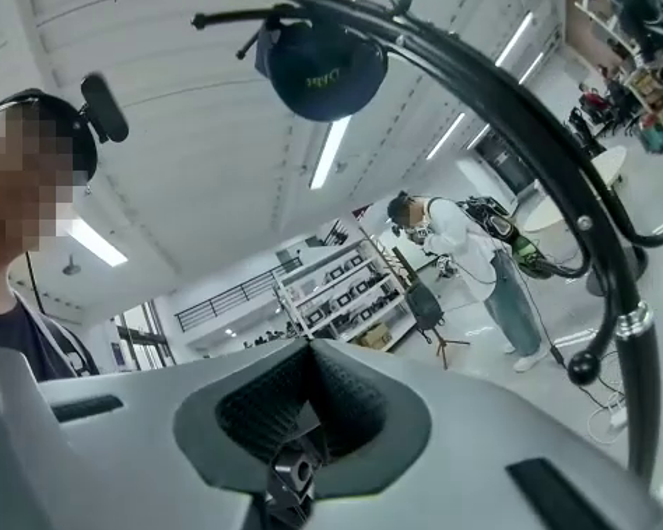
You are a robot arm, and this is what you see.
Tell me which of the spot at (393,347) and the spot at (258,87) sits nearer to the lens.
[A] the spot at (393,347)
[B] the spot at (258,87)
B
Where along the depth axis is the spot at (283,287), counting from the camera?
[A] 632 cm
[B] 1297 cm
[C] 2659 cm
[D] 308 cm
D
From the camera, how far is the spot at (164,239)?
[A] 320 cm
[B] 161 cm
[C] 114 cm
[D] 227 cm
D
